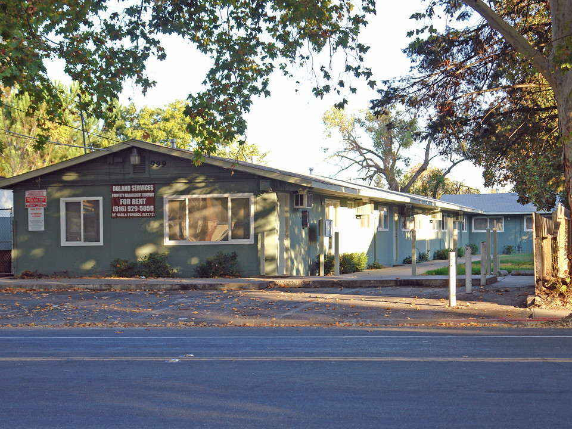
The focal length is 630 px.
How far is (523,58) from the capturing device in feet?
39.1

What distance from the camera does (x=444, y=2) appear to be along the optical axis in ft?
48.2

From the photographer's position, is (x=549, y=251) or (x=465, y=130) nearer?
(x=549, y=251)

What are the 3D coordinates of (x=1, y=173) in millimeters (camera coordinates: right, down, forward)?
(-18120, -2637, 40427)

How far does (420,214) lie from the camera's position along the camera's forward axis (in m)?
31.2

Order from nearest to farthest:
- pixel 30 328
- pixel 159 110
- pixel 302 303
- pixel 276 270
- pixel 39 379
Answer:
1. pixel 39 379
2. pixel 30 328
3. pixel 302 303
4. pixel 276 270
5. pixel 159 110

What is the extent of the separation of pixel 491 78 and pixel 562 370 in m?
10.1

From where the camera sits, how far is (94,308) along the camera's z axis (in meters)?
13.3

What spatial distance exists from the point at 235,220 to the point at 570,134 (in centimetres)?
1021

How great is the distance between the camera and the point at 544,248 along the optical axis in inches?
501

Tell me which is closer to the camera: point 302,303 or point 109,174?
point 302,303

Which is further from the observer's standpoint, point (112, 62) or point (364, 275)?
point (364, 275)

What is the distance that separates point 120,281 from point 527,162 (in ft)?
45.0

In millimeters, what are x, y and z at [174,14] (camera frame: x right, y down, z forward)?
(-2562, -4610, 14593)

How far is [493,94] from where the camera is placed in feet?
50.1

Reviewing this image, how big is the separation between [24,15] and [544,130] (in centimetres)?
1269

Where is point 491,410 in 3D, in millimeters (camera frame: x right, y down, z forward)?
(1741, 1655, 5320)

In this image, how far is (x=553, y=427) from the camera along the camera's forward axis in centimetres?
483

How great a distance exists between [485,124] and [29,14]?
1071cm

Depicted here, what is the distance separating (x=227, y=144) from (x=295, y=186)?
4643 mm

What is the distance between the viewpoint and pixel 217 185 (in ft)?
61.5

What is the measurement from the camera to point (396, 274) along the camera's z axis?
1967cm

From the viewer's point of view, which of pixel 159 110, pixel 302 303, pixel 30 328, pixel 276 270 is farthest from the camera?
pixel 159 110
